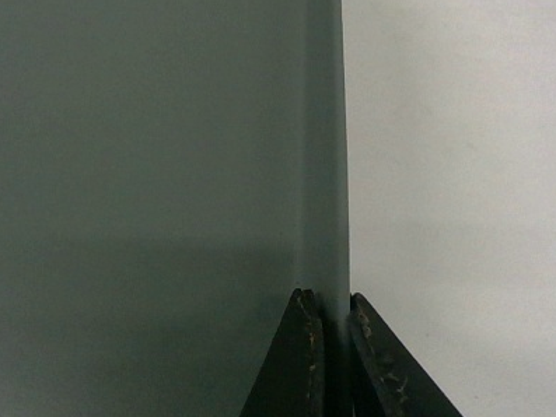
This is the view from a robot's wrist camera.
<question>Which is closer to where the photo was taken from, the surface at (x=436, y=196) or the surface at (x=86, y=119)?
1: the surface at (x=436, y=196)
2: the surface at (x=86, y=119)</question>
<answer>2: the surface at (x=86, y=119)</answer>
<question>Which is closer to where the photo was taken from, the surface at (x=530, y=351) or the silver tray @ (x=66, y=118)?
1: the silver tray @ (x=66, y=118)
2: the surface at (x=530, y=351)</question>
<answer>1: the silver tray @ (x=66, y=118)</answer>
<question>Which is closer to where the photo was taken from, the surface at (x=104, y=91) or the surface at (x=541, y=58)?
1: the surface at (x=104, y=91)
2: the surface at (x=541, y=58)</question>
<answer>1: the surface at (x=104, y=91)</answer>
